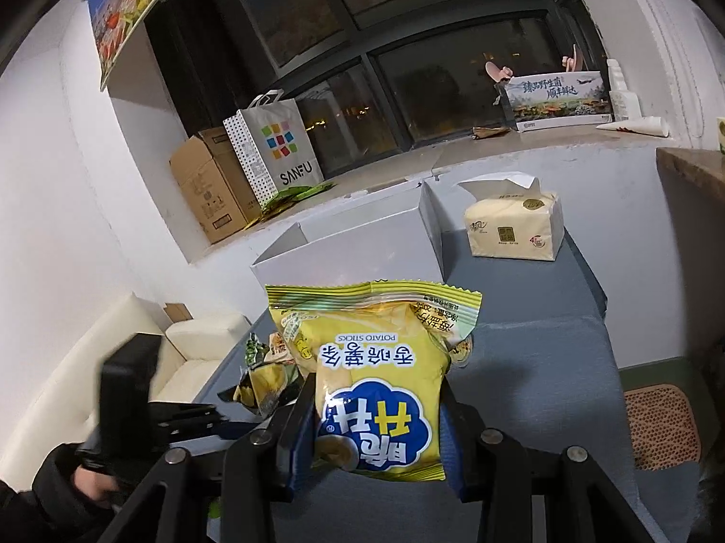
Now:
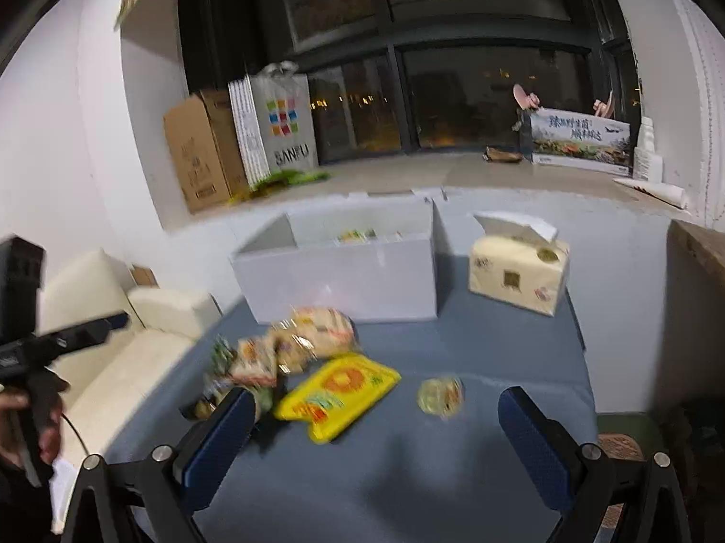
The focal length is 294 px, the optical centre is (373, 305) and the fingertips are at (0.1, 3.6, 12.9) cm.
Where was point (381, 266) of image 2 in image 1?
[383, 244]
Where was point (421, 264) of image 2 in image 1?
[417, 236]
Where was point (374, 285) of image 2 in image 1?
[379, 262]
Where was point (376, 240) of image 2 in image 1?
[374, 221]
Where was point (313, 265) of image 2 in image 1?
[323, 256]
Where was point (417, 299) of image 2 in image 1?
[423, 270]
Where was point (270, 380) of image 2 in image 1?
[295, 359]
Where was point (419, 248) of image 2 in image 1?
[411, 219]
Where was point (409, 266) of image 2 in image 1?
[408, 239]
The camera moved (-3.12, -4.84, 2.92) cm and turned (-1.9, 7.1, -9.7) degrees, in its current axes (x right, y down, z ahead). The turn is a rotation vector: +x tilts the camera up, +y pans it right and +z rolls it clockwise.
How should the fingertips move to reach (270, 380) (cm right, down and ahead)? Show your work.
In image 1: (295, 359)
Lens distortion: too large to triangulate
Estimated depth ≈ 31.0 cm
Right of the camera ≈ -11.6 cm
Down from the camera ≈ 8.4 cm
From the fingertips = (right, down, depth) - fingertips = (-11.6, 8.4, 31.0) - (0.1, 3.6, 12.9) = (-11.7, 4.8, 18.1) cm
If I closed now, would that point be between the fingertips? no
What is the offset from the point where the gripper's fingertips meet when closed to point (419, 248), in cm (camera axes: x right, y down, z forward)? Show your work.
In image 1: (411, 219)
Lens distortion: small
Corrected for the turn = (411, 219) rotated by (1.9, -7.1, 9.7) degrees = (389, 214)
Shift in y = 214 - 248 = -34 px
Pixels from centre = 214 - 305 = -91 px
Depth = (focal length * move down - pixels from centre * move ahead) / shift = (294 * (-4.84) - (-91) * 2.92) / (-34) = (-1422.96 - (-265.72)) / (-34) = -1157.24 / (-34) = 34.0 cm
Right of the camera ≈ 5.4 cm
Down from the camera ≈ -6.8 cm
From the fingertips = (right, down, depth) - fingertips = (5.4, -6.8, 34.0) - (0.1, 3.6, 12.9) = (5.3, -10.4, 21.1) cm
If I closed now, would that point be between the fingertips? no
